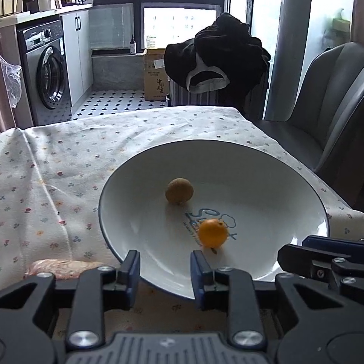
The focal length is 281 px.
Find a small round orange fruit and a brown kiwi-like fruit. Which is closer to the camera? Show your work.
Small round orange fruit: at (213, 233), depth ≈ 23.1 cm
Brown kiwi-like fruit: at (179, 190), depth ≈ 27.5 cm
Depths: 23.1 < 27.5
Closer: small round orange fruit
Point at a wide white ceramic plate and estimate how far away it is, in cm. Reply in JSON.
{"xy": [264, 172], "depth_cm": 29.3}
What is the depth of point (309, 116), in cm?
103.2
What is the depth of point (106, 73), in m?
2.529
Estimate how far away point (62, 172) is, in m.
0.329
